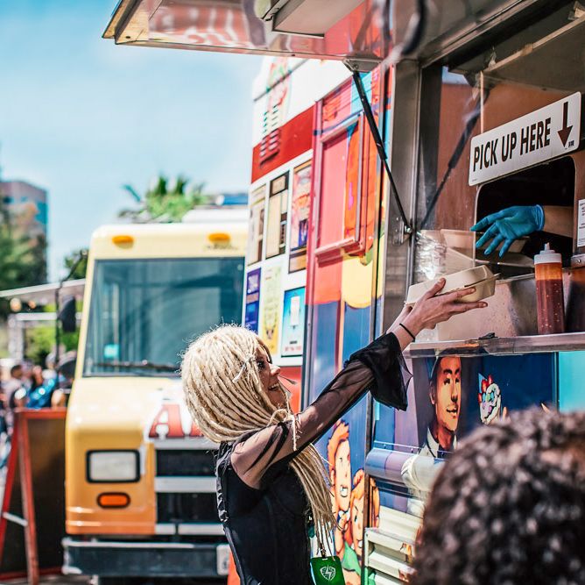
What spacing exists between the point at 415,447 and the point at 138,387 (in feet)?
14.6

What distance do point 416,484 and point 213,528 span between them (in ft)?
13.3

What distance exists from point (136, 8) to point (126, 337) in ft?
16.1

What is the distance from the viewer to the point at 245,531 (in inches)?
110

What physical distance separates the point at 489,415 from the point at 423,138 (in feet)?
3.80

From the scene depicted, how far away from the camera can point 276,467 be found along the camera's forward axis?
2.80 meters

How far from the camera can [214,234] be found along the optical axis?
8031 millimetres

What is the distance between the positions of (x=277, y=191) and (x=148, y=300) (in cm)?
321

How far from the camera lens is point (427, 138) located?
376 cm

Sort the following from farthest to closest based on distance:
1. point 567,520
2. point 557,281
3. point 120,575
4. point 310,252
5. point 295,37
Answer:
point 120,575 > point 310,252 > point 295,37 > point 557,281 > point 567,520

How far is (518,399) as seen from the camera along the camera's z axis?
2.94 metres

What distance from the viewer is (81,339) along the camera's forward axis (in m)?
7.97

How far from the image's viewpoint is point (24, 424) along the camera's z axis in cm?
776

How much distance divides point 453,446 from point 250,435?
2.53ft

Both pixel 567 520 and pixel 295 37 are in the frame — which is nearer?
pixel 567 520

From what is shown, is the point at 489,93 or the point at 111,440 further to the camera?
the point at 111,440

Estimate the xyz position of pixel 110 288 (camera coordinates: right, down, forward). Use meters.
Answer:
(-1.44, -0.03, 8.06)

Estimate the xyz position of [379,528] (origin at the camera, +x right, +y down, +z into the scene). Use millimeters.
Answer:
(310, 838, 3609)

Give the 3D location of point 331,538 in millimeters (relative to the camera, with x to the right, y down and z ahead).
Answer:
(122, 771, 3180)

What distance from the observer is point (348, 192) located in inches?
161

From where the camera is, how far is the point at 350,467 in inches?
155

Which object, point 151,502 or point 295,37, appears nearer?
point 295,37

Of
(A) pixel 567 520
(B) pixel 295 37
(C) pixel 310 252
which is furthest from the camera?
(C) pixel 310 252
